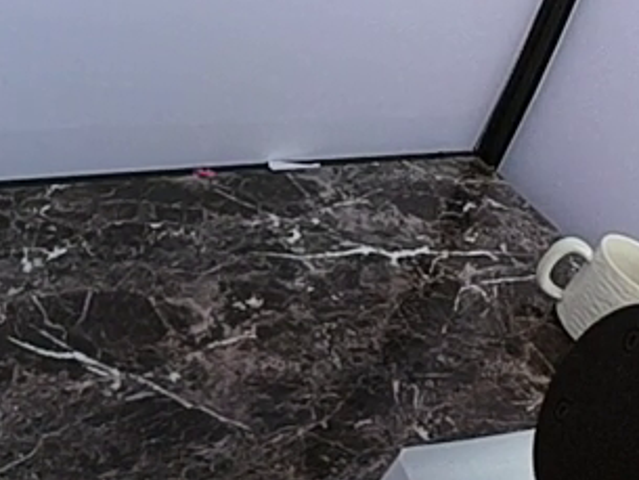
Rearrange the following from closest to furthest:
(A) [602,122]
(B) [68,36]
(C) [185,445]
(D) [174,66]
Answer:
(C) [185,445] → (B) [68,36] → (D) [174,66] → (A) [602,122]

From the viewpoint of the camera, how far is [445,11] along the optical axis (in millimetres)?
781

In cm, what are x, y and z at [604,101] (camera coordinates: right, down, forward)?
(36.9, -16.7, 86.3)

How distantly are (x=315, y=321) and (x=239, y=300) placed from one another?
0.062m

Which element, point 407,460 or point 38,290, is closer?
point 407,460

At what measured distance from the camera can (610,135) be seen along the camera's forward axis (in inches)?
33.90

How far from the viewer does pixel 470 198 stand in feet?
2.730

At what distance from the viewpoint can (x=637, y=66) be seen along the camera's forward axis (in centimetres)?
81.8

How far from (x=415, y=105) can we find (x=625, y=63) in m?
0.276

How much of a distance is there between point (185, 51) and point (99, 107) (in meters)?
0.093

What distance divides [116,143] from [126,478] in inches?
13.67

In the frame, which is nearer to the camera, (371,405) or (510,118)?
(371,405)

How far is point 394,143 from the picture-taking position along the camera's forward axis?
0.879m

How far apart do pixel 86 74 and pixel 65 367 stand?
0.871ft

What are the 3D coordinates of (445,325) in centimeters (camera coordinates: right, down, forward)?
(11.1, 7.5, 62.4)

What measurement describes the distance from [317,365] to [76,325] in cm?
17.8

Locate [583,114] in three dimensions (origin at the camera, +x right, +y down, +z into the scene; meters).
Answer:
(0.348, -0.155, 0.889)

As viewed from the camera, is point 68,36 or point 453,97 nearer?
point 68,36

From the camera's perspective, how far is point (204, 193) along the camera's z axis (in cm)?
65.9

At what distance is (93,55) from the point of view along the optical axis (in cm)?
57.0

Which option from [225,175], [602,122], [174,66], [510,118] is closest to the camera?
[174,66]

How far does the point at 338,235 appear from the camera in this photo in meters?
0.679

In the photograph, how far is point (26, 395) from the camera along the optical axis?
1.361 feet
